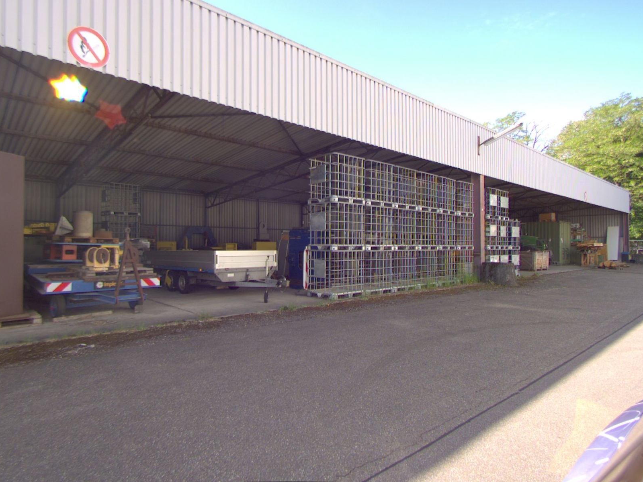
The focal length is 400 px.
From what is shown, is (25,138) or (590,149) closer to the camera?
(25,138)

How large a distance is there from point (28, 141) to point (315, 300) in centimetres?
1156

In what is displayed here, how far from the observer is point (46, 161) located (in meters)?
14.7

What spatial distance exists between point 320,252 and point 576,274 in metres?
14.0

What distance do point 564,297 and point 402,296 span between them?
4349 millimetres

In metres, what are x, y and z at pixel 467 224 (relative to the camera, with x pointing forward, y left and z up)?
(15.00, -5.28, 0.58)

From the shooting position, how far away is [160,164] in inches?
663

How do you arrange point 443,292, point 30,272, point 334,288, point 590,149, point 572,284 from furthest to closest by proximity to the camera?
point 590,149, point 572,284, point 443,292, point 334,288, point 30,272

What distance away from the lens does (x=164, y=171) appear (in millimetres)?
18031

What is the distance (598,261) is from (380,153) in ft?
66.9

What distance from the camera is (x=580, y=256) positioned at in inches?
1151

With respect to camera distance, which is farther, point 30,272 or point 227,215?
point 227,215

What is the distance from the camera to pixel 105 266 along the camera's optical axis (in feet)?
23.0

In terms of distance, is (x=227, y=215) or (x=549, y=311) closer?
(x=549, y=311)

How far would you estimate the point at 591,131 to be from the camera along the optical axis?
42.8 m

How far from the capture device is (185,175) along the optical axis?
61.6ft

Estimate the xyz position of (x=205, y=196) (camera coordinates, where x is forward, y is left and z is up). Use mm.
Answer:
(22563, 6720, 2464)

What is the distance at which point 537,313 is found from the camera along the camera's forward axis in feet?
28.1

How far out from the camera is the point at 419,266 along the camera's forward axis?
534 inches

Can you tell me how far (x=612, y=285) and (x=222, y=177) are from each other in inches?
653

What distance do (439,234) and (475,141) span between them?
3425 mm

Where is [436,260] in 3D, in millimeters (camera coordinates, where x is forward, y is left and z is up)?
(13051, -3624, -583)

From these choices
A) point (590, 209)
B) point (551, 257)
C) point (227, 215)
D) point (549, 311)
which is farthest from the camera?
point (590, 209)
